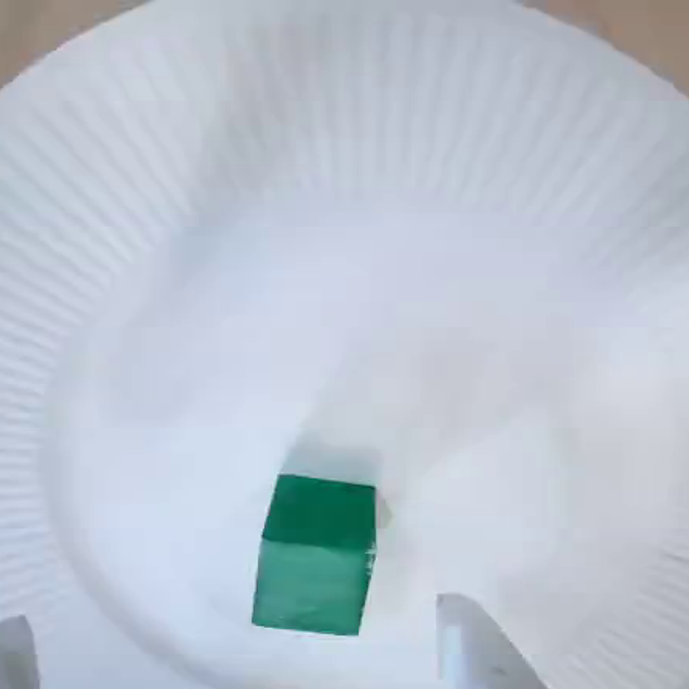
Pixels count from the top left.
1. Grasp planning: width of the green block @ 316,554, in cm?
2.3 centimetres
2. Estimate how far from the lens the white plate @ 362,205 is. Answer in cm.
10.0 centimetres
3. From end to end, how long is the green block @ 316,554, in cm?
3.2 centimetres
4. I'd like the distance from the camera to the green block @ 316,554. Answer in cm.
10.6 centimetres
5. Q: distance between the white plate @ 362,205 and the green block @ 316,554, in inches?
2.6 inches
